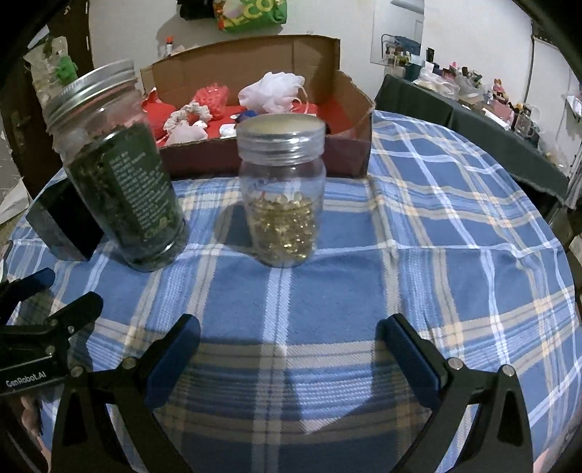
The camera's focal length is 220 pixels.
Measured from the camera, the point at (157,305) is 0.12 m away.
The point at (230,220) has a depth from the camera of 0.16 m.
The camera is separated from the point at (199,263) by 0.13 m.
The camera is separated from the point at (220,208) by 0.16 m.
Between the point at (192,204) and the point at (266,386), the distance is 0.14 m.
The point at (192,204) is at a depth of 0.17 m.
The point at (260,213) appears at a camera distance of 0.11 m.
